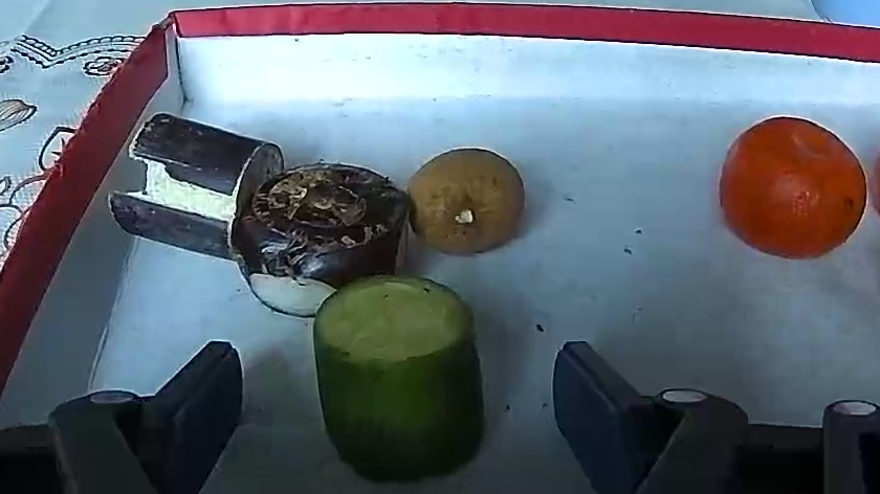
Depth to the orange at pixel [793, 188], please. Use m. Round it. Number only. 0.19
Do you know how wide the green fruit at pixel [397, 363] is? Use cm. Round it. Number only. 3
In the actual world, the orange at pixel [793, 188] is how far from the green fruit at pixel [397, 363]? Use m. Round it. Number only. 0.12
